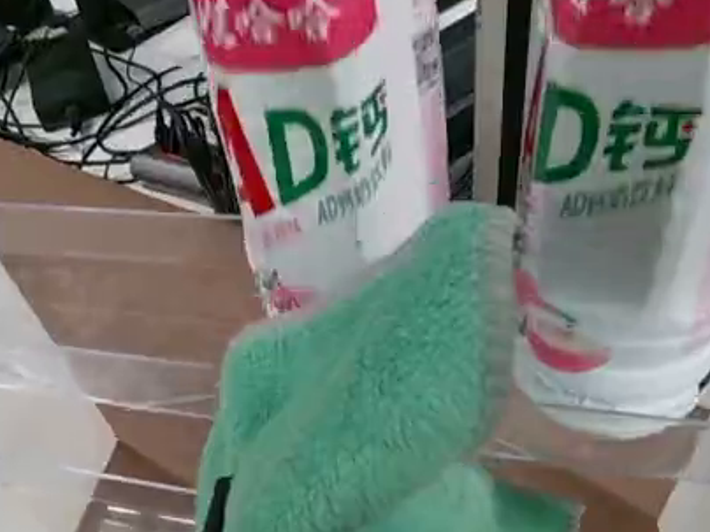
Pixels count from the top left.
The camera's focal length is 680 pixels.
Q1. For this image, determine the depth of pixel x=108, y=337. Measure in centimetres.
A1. ~35.2 cm

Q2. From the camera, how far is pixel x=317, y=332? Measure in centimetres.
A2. ~13.4 cm

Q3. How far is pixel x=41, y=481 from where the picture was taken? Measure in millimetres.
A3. ~375 mm

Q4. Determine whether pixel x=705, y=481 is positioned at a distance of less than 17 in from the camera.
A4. yes

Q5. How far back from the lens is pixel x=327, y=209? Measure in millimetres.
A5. ~173 mm

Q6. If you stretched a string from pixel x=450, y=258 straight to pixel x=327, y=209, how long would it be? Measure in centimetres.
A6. ~5.6 cm

